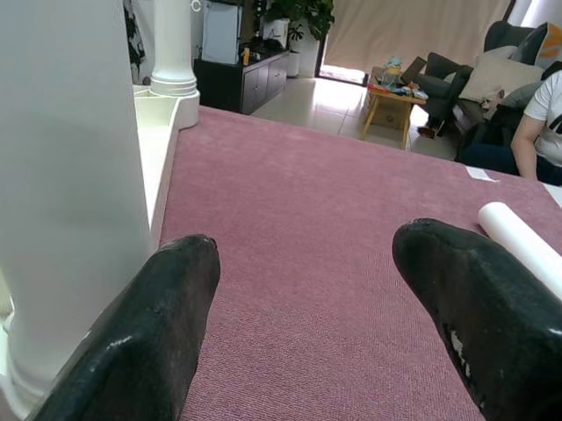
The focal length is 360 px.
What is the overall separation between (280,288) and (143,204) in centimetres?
13.7

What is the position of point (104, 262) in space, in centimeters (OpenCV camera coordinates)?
(-5.6, 1.8, 11.2)

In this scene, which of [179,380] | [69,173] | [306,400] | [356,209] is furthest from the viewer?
[356,209]

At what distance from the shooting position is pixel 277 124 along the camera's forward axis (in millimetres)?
507

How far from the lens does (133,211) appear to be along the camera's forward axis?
11.2 cm

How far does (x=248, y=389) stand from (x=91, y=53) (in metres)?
0.157

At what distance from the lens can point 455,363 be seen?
76 millimetres

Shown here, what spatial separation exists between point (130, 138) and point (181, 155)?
293 millimetres

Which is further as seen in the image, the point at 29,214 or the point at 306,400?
the point at 306,400

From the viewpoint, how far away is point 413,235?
9.4 cm

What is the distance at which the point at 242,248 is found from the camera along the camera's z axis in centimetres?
26.4

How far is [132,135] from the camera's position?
0.101 metres

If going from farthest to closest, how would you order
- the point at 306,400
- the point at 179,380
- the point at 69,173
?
the point at 306,400
the point at 69,173
the point at 179,380

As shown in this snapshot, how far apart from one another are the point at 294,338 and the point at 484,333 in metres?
0.149

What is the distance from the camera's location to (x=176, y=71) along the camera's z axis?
1.362 ft

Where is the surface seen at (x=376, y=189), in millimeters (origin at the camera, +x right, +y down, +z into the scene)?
(103, -18, 384)

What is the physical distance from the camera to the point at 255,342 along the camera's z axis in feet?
0.640

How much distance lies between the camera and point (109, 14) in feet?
0.276

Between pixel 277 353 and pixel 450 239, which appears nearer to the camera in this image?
pixel 450 239

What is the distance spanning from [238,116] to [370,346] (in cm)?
39.4

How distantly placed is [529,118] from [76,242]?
1.726 metres

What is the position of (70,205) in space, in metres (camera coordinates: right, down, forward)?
(-0.059, 0.000, 0.098)

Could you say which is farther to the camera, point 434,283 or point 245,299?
point 245,299
